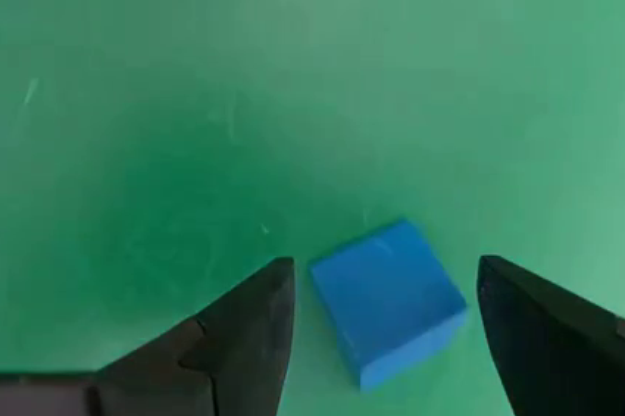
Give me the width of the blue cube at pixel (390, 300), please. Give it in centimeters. around 3.2 cm
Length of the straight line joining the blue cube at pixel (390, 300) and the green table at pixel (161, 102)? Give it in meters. around 0.073 m
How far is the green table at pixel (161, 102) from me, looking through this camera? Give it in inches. around 4.3 in
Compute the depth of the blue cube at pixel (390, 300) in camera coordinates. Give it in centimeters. around 11.9 cm
